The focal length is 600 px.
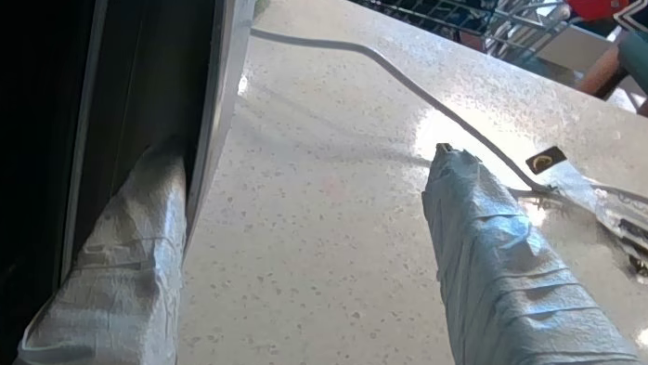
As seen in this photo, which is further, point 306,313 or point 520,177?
point 520,177

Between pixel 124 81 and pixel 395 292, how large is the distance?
27.0 cm

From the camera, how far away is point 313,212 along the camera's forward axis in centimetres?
40.0

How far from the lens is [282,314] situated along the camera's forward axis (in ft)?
1.062

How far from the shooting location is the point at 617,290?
0.459m

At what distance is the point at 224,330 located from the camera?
30.0 centimetres

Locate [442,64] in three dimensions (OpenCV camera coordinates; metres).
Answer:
(0.123, -0.125, 0.654)

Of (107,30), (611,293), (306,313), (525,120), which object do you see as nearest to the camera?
(107,30)

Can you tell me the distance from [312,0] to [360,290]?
41.3 cm

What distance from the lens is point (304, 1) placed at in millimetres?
665

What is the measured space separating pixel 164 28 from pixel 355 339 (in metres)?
0.240

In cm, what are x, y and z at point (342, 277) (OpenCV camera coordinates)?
(1.0, 5.7, 36.3)

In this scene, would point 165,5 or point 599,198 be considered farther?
point 599,198

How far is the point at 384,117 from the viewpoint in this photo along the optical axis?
53.1cm

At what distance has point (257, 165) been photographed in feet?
1.365

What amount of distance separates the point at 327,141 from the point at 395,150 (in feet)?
0.196

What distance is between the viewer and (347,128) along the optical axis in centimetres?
49.7

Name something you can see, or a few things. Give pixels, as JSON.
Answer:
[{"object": "white cable", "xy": [402, 76]}]
